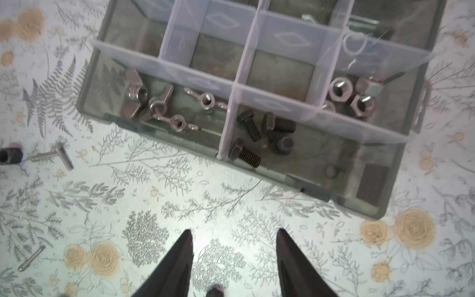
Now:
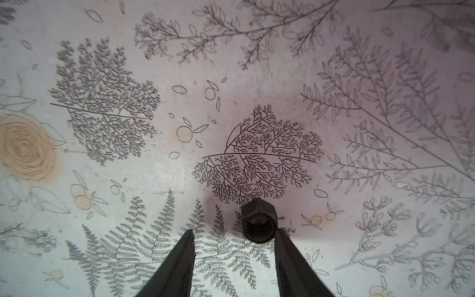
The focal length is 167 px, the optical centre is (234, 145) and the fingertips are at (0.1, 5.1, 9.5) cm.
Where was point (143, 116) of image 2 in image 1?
[161, 243]
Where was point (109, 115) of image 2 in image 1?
[145, 242]
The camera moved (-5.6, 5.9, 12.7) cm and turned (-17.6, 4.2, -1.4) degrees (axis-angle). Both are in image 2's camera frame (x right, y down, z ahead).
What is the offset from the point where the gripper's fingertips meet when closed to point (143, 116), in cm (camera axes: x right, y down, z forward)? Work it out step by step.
In image 1: (161, 243)
Lens distortion: small, but non-square pixels can throw off triangulation
Depth by eye ≈ 9.5 cm
Right of the camera ≈ -5.2 cm
Down from the camera ≈ -1.5 cm
Offset = (right, down, depth) − fingertips = (-5.2, -1.5, 9.5) − (0.1, 5.1, 9.5) = (-5.3, -6.6, 0.0) cm
Between the fingers? no
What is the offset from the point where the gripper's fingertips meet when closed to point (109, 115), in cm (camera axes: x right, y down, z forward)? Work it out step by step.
In image 1: (145, 242)
Lens distortion: small, but non-square pixels can throw off triangulation
Depth by eye ≈ 9.5 cm
Right of the camera = (x − centre x) × depth / focal length = (109 − 234) × 9.5 / 167 = -7.1 cm
Down from the camera = (y − centre y) × depth / focal length = (115 − 145) × 9.5 / 167 = -1.7 cm
Offset = (right, down, depth) − fingertips = (-7.1, -1.7, 9.5) − (0.1, 5.1, 9.5) = (-7.2, -6.8, 0.0) cm
Between the fingers? no
